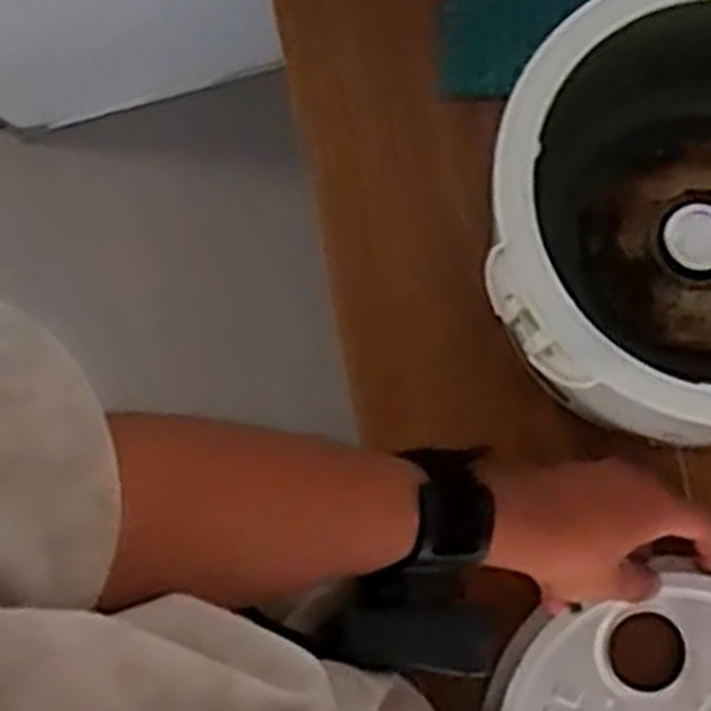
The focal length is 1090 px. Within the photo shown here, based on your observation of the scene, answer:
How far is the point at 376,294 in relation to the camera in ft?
2.14

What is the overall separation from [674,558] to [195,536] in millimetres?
293

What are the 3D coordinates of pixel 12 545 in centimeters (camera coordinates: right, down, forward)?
(-9.8, 5.4, 33.4)

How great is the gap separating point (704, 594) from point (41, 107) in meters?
1.11

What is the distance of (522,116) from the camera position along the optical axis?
460mm

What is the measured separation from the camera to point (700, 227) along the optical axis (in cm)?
53.7

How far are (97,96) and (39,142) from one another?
0.11 metres

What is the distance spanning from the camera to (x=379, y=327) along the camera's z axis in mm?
652

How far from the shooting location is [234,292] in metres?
1.68

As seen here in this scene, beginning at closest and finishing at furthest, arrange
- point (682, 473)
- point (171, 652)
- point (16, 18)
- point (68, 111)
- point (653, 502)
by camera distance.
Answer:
1. point (171, 652)
2. point (653, 502)
3. point (682, 473)
4. point (16, 18)
5. point (68, 111)

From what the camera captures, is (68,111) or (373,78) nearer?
(373,78)

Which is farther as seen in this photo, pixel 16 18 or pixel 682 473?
pixel 16 18

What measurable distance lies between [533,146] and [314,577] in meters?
0.20

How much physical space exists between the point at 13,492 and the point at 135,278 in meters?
1.31

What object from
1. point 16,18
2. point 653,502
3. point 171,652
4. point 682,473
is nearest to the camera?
point 171,652

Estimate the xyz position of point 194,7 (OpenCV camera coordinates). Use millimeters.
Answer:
(-186, -407, 1270)

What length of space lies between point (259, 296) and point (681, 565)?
116.3cm

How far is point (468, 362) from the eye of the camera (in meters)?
0.65

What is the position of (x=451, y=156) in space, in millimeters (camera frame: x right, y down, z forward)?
(59, -121, 652)

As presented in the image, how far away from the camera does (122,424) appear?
0.40 m

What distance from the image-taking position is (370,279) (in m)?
0.66

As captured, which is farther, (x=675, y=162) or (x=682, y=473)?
(x=682, y=473)

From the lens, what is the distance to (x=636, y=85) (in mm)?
539
